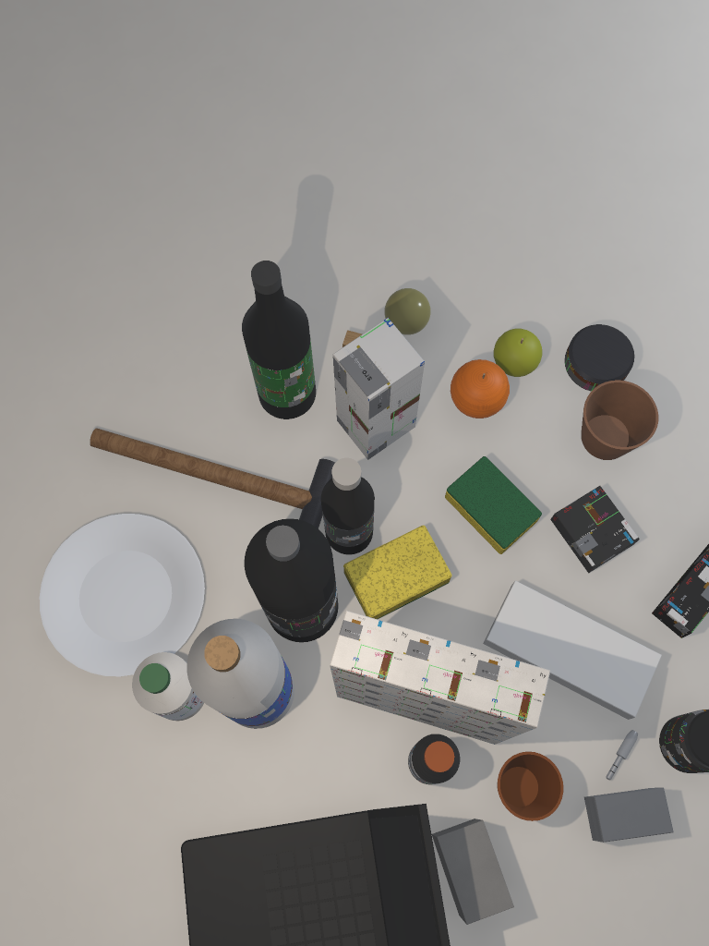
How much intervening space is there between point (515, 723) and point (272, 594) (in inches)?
10.09

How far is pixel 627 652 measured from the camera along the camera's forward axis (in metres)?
1.11

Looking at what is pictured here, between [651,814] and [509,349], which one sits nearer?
[651,814]

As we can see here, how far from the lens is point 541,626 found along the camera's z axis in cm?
112.0

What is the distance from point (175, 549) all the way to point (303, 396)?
0.25 metres

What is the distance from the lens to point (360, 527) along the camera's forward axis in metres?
1.07

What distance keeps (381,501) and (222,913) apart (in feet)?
1.66

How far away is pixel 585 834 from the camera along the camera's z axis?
3.532 feet

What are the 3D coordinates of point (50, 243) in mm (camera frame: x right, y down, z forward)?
(-424, -320, 1329)

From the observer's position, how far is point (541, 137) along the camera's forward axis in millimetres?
1381

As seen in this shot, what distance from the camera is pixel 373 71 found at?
1420 mm

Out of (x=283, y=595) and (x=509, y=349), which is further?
(x=509, y=349)

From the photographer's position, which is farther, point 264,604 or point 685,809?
point 685,809

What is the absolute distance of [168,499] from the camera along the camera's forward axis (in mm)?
1207

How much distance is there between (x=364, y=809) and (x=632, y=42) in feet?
3.81

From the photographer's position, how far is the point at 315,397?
125.0 centimetres

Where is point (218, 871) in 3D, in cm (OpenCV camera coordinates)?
(-15.1, 44.1, 105.5)
